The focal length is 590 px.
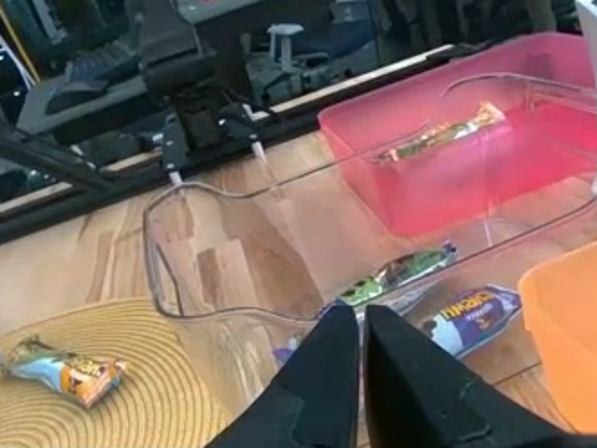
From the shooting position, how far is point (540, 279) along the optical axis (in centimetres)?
26.5

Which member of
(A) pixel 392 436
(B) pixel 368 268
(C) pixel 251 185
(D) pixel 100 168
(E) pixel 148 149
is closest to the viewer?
(A) pixel 392 436

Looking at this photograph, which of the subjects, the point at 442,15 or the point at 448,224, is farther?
the point at 442,15

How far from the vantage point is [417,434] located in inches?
2.67

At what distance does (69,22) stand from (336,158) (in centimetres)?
353.9

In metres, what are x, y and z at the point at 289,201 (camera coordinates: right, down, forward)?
(-0.009, -0.023, 0.590)

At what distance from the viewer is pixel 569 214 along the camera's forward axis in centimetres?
42.2

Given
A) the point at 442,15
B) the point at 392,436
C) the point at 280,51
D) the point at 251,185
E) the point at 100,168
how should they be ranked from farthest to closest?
the point at 280,51
the point at 442,15
the point at 100,168
the point at 251,185
the point at 392,436

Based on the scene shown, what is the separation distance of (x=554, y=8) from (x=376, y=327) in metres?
3.468

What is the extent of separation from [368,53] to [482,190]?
3.096 m

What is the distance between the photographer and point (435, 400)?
0.068 m

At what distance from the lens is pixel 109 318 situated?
488mm

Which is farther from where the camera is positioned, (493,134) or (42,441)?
(493,134)

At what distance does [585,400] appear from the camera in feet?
0.810

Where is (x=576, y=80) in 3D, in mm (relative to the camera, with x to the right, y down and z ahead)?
(269, -139, 568)

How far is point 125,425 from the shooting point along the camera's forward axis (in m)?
0.360

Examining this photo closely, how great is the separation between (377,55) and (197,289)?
307.2 cm

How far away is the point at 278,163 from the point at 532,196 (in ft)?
1.054

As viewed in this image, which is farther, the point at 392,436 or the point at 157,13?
the point at 157,13

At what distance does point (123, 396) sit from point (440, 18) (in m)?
2.981

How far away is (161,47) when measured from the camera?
682 mm

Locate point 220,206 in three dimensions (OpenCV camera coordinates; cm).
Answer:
(-8.3, -1.8, 62.8)

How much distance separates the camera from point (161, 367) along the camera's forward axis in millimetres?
403
